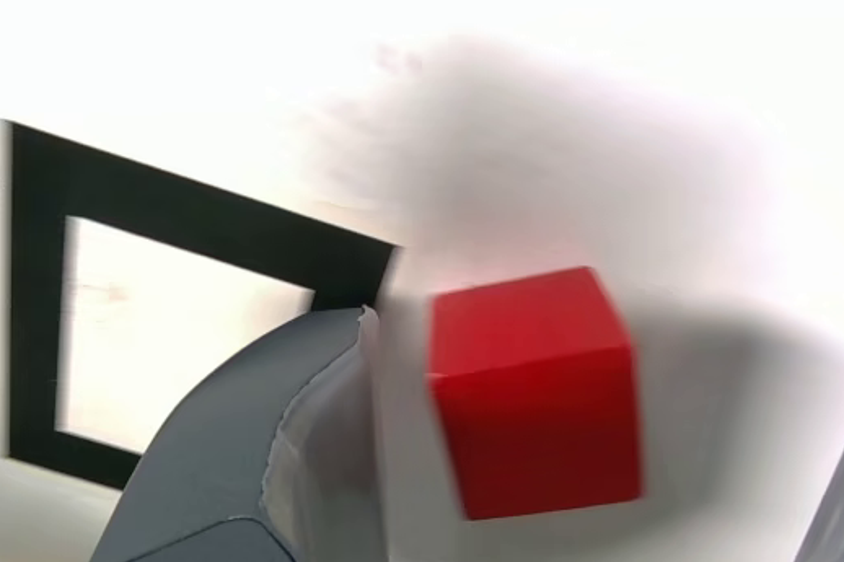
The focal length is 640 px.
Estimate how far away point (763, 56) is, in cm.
12.7
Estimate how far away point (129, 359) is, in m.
0.178
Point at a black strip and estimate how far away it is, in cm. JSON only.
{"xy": [61, 178], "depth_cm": 15.3}
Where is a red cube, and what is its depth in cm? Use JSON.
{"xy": [530, 355], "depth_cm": 12.2}
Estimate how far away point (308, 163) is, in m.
0.146
